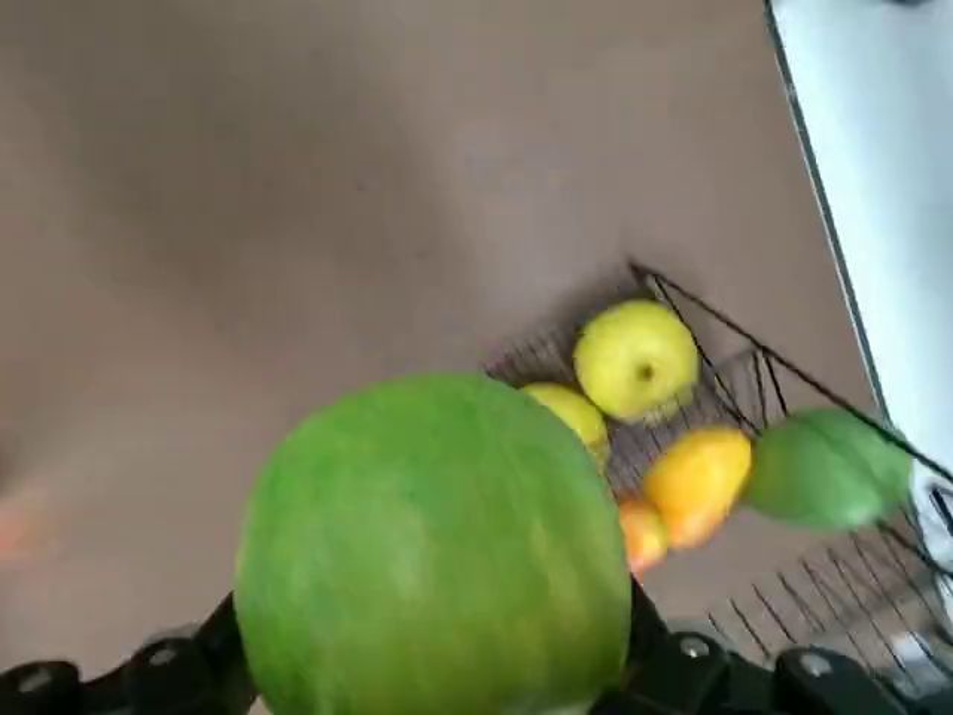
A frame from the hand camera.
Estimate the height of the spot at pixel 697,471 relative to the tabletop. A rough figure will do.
201mm.
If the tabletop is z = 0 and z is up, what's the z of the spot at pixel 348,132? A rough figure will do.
0mm.
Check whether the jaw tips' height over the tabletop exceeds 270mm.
Yep.
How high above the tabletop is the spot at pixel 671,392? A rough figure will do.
88mm.
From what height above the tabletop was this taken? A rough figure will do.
578mm.
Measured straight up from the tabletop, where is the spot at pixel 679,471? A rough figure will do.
195mm.
